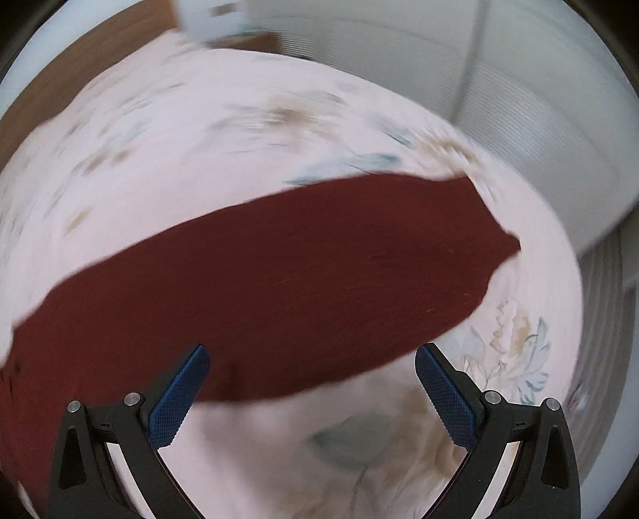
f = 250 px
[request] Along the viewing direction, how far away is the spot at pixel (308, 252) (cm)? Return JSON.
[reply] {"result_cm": 16.3}
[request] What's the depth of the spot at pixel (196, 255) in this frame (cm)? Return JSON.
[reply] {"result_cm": 16.5}
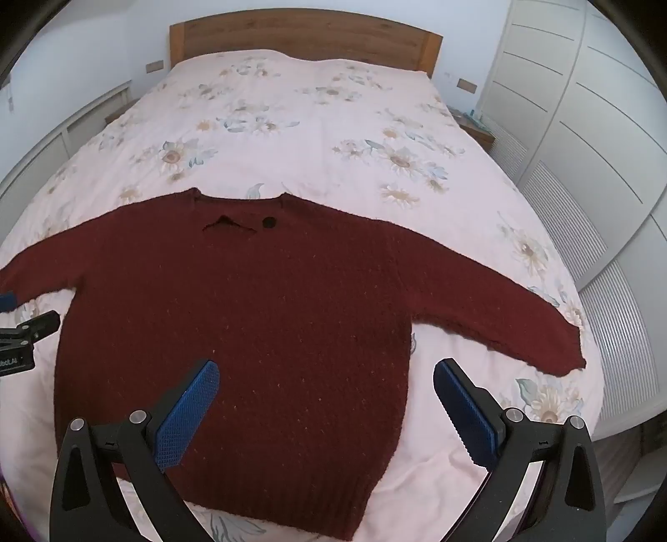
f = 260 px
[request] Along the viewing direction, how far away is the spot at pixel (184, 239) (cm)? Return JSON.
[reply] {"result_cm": 31.2}
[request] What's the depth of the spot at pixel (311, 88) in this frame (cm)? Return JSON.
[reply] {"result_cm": 86.1}
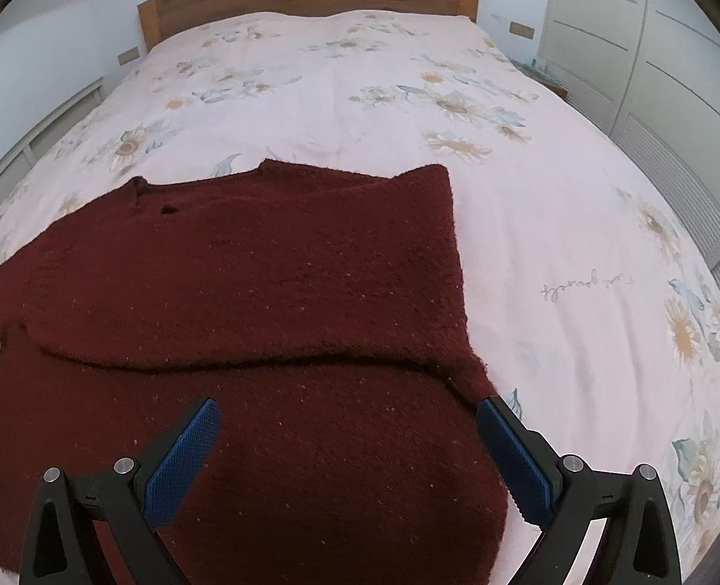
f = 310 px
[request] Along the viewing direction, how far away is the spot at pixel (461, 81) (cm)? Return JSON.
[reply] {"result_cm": 53.2}
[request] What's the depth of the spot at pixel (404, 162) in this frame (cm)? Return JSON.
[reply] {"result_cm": 30.0}
